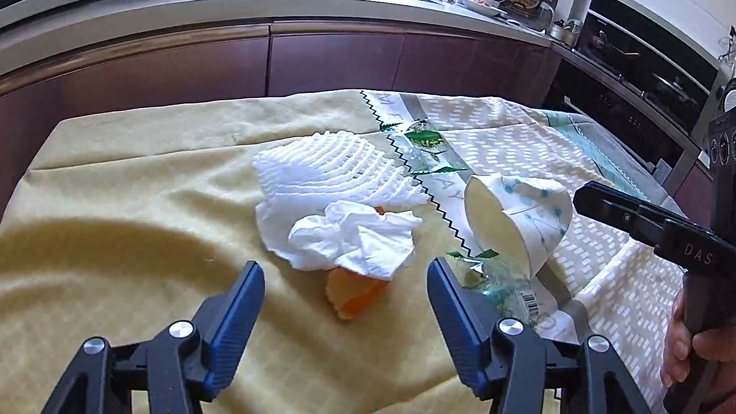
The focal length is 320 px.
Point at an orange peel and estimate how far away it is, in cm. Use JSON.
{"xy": [355, 297], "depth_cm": 16.9}
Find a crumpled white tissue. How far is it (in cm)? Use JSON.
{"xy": [357, 237], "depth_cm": 17.6}
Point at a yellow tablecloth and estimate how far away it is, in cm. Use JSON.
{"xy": [133, 222], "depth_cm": 16.9}
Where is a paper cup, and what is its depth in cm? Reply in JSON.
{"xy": [519, 211], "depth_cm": 21.4}
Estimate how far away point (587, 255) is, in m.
0.246
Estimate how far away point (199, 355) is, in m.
0.068
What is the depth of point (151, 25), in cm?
38.2
